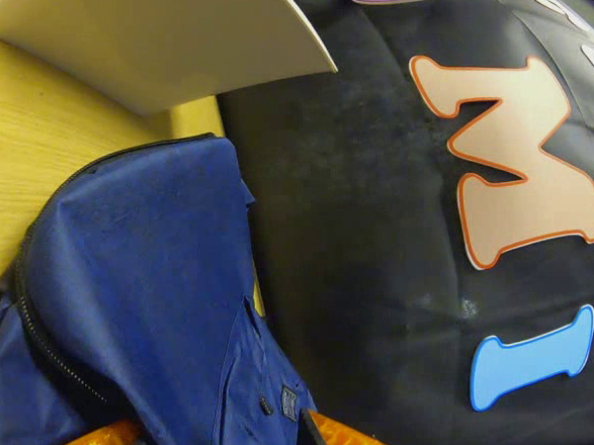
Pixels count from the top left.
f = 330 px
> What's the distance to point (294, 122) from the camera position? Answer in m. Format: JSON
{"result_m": 0.520}
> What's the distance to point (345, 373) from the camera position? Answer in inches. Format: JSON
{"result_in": 18.0}
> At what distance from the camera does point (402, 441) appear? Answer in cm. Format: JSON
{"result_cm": 41.9}
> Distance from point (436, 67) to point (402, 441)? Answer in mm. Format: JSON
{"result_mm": 698}
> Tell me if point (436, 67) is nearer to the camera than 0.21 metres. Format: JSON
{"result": false}
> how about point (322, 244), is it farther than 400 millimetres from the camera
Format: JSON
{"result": true}
